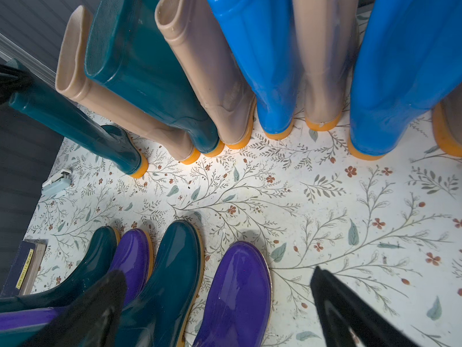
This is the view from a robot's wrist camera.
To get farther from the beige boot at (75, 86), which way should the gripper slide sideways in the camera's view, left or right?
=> right
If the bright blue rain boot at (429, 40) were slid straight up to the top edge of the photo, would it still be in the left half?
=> no
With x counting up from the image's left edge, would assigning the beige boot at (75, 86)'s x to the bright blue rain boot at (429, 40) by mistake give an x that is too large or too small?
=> too small
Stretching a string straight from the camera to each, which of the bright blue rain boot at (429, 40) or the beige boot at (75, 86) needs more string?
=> the beige boot
